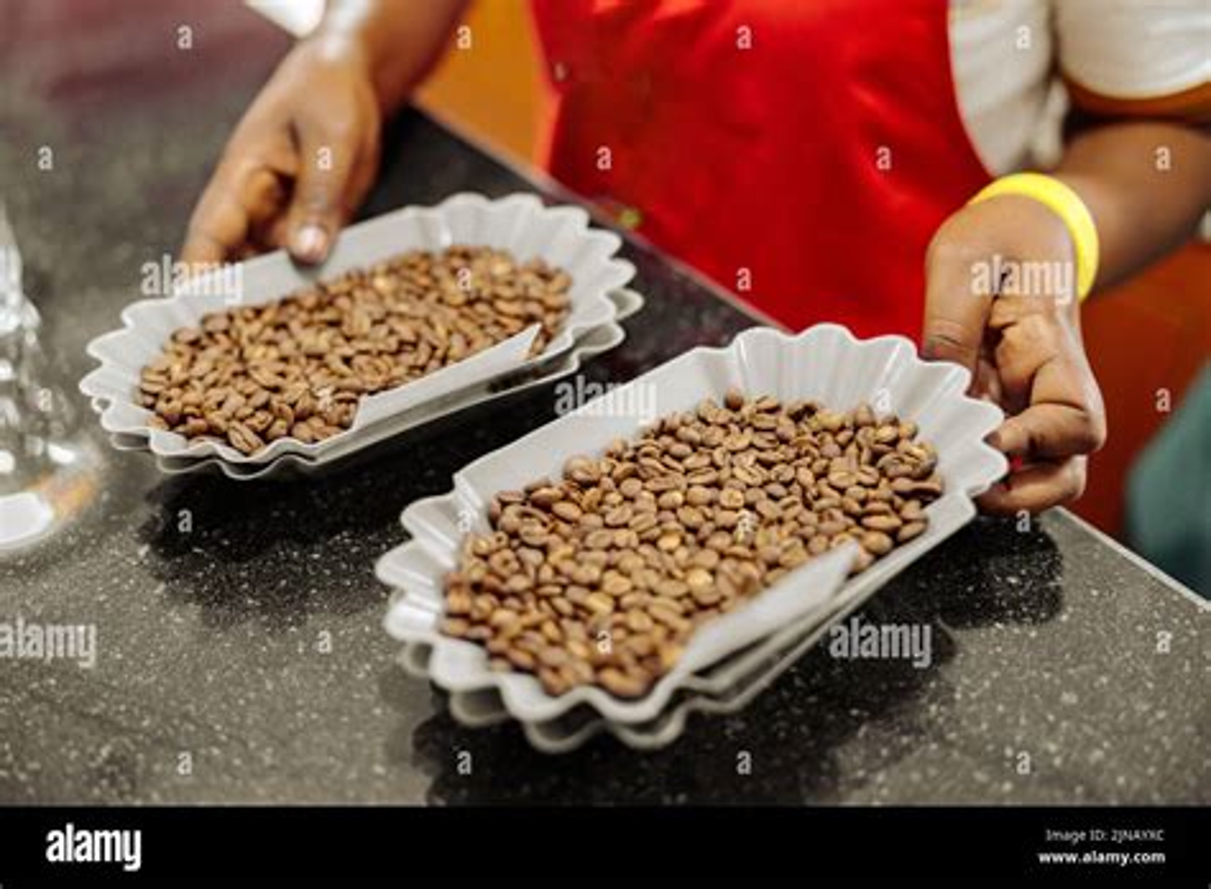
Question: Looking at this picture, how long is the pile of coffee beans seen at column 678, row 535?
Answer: 18.2 centimeters

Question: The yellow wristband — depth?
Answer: 88.6 centimeters

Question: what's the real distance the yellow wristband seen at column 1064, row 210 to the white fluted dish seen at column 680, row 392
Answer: 18.0 centimeters

